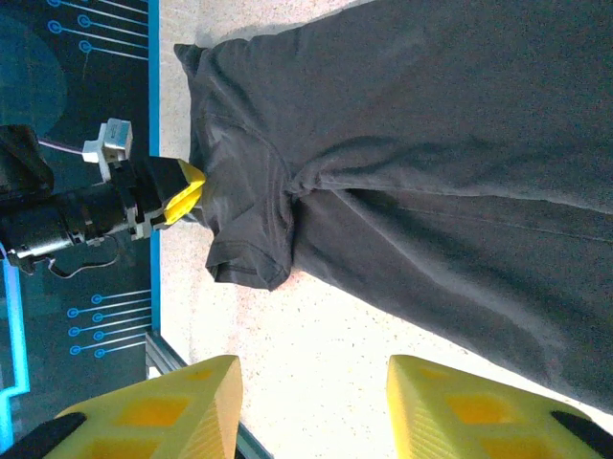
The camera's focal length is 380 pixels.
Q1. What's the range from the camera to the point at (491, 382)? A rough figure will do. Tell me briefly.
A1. 7 centimeters from the camera.

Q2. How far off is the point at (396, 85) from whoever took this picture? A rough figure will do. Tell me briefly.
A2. 26 centimeters.

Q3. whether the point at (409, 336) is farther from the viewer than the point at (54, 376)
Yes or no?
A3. no

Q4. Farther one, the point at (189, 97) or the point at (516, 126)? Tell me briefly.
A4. I think the point at (189, 97).

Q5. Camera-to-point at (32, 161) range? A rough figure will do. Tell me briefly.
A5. 35 centimeters or so.

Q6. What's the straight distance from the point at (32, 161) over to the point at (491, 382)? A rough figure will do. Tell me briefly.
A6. My estimate is 42 centimeters.

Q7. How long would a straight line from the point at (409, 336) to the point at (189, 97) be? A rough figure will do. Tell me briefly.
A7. approx 43 centimeters

